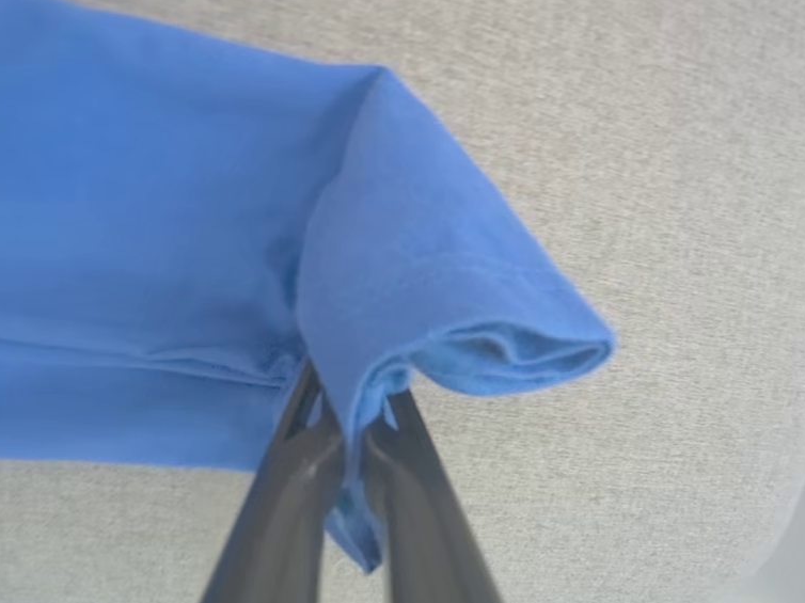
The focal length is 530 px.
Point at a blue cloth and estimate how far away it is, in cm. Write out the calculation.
Location: (29, 211)
Endpoints: (116, 461), (134, 18)
Apparent size = √((134 − 116)² + (461 − 18)²) = 443 px
Actual size ≈ 13.4 cm
Depth = focal length × actual size / apparent size = 530 × 13.4 / 443 = 16.0 cm
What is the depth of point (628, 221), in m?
0.202
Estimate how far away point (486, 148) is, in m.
0.183
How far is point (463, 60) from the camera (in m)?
0.177
